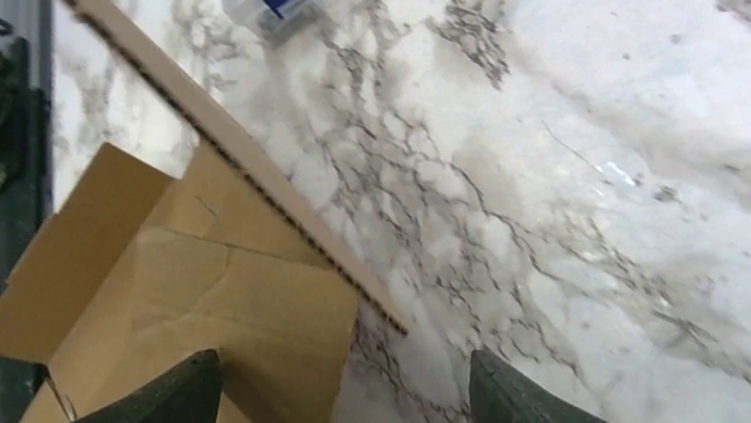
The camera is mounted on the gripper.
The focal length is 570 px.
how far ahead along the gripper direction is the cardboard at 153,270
1.0 in.
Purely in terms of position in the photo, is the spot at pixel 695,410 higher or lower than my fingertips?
Lower.
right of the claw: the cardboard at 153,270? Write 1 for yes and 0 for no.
0
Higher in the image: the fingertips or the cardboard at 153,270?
The cardboard at 153,270.
